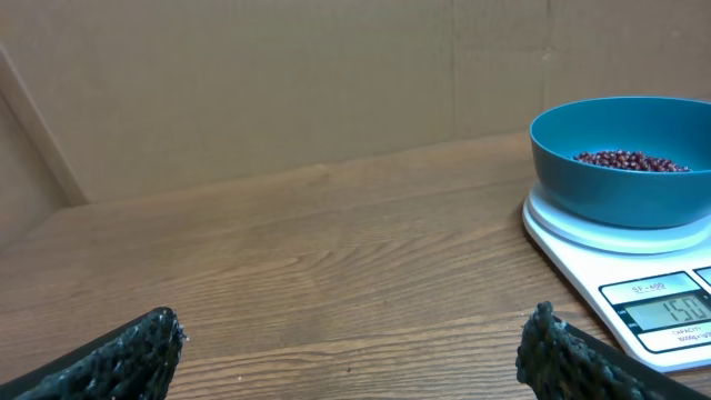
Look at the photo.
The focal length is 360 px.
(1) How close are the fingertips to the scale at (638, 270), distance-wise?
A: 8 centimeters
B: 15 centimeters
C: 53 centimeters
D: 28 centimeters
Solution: D: 28 centimeters
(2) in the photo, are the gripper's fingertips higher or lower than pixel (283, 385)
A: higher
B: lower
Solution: A: higher
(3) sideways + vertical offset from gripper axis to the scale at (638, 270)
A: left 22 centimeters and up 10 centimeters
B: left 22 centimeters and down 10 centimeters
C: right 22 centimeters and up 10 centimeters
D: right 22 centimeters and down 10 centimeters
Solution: D: right 22 centimeters and down 10 centimeters
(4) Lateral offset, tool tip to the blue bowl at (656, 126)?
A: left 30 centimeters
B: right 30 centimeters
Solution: B: right 30 centimeters
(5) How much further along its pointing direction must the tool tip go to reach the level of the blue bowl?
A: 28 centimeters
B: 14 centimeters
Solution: A: 28 centimeters
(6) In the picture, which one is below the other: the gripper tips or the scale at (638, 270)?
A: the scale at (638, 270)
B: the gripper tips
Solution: B: the gripper tips
